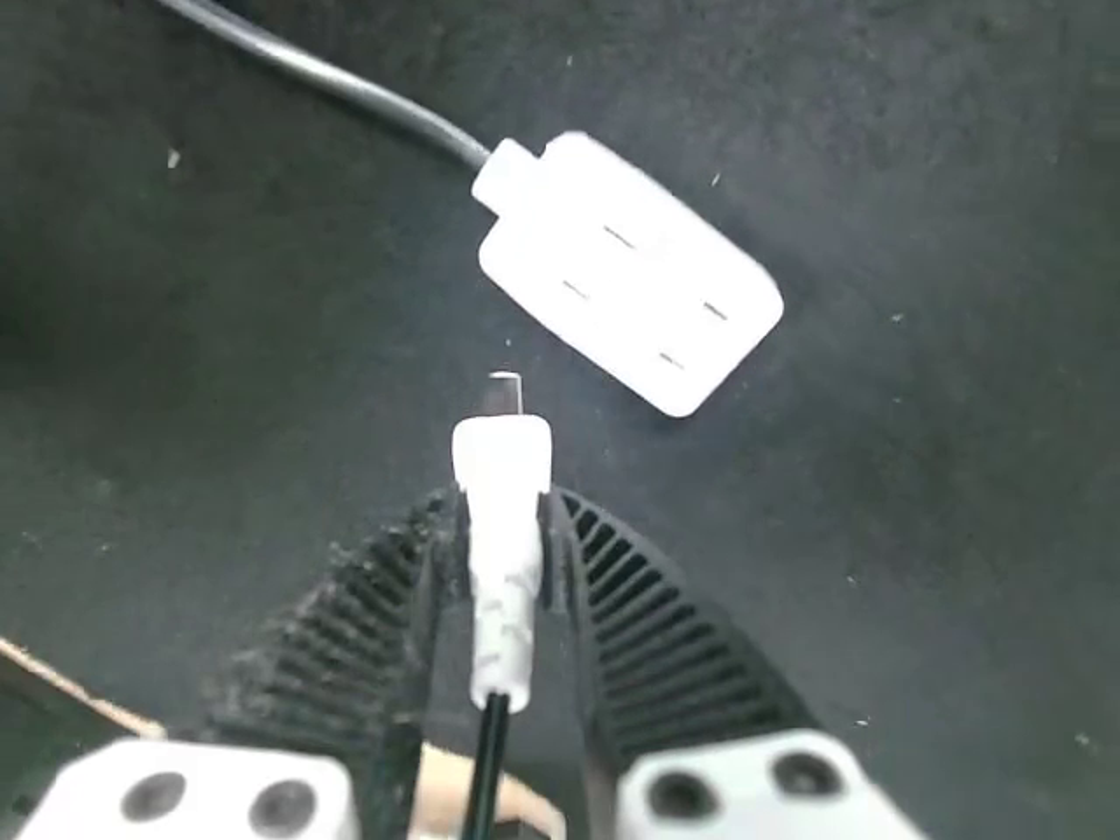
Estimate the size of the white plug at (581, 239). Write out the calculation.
Physical size ≈ 5.6 cm
Edges: (486, 163), (738, 363)
Size in the image = sqrt((738 - 486)^2 + (363 - 163)^2) = 322 px
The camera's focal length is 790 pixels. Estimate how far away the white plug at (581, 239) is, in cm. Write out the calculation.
Distance from the camera = focal length * physical size / size in the image = 790 * 5.6 / 322 = 13.7 cm
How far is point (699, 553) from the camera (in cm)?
18.2
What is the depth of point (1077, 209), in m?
0.15
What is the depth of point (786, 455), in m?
0.17
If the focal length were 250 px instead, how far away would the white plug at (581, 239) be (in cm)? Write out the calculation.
Distance from the camera = focal length * physical size / size in the image = 250 * 5.6 / 322 = 4.3 cm
